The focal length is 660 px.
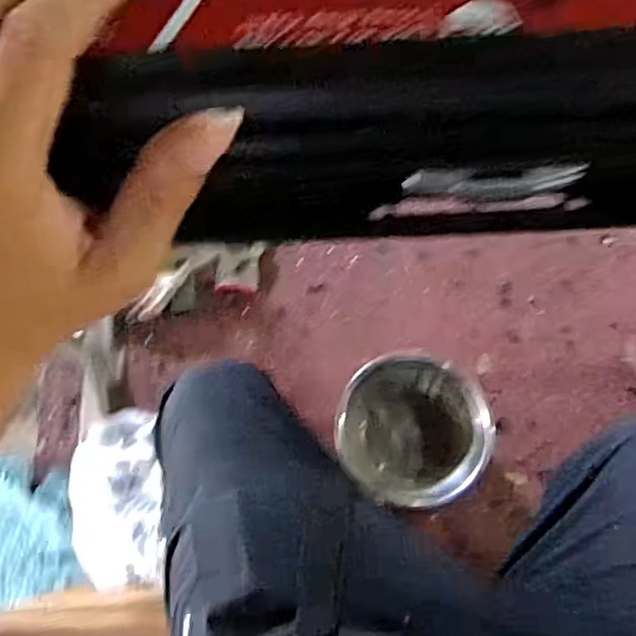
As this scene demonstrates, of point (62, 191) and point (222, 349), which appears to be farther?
point (222, 349)

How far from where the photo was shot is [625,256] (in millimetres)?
1235

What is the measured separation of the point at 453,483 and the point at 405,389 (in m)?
0.17

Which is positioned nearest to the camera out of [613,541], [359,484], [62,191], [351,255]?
[62,191]

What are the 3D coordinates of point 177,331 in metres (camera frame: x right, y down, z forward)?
(-0.258, 0.024, 1.220)

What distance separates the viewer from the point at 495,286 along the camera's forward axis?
1.22 meters

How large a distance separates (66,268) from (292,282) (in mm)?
1000

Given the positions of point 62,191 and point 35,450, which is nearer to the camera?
point 62,191

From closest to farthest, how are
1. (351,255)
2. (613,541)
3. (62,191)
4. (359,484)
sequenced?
(62,191), (613,541), (359,484), (351,255)

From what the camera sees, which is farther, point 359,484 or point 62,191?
point 359,484

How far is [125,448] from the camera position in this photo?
1062mm

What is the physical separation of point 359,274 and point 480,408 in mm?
322

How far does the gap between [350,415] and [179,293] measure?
0.39m

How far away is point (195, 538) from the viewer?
582 mm

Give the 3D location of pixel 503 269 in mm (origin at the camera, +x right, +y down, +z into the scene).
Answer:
(341, -88, 1218)

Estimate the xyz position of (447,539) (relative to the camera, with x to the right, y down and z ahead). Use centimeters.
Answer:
(21.0, 35.8, 107.7)

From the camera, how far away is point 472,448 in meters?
1.09

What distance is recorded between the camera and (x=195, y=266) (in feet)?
4.01

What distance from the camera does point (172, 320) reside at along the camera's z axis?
3.993 feet

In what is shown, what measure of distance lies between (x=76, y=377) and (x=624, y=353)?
98.2cm

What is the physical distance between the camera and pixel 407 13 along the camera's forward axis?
21.9 cm

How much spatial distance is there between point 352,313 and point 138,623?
0.61 meters

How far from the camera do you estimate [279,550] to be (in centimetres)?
55.2
